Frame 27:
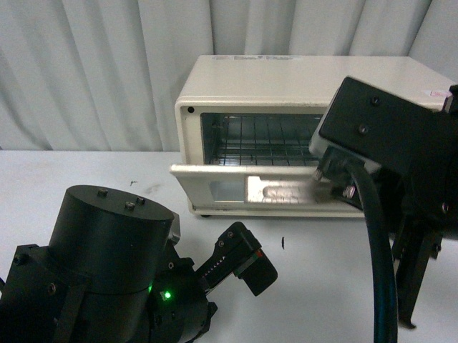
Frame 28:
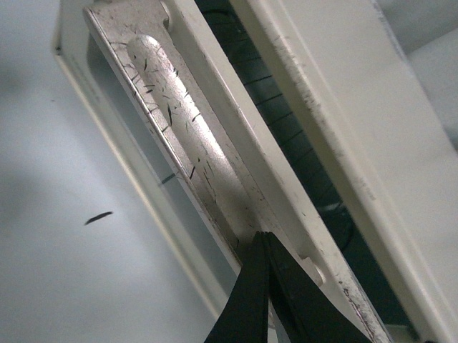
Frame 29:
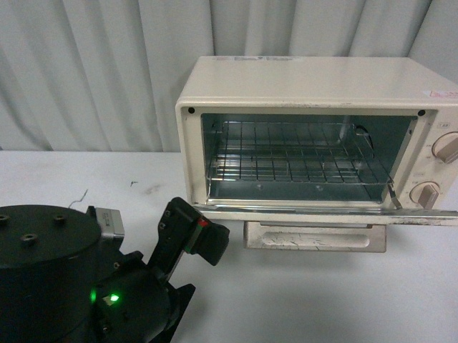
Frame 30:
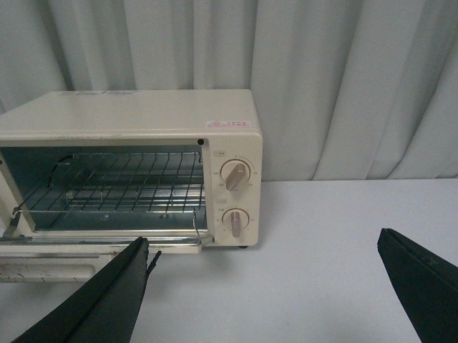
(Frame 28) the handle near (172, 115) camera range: 0.096 m
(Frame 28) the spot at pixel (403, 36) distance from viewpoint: 0.263 m
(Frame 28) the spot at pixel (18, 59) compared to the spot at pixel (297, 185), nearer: the spot at pixel (297, 185)
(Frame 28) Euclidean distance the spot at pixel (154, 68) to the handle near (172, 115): 0.017 m
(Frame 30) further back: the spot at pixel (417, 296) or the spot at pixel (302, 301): the spot at pixel (302, 301)
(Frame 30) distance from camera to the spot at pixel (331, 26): 0.450 m
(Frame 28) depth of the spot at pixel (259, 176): 0.104 m
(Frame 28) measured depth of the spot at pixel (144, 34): 0.096 m
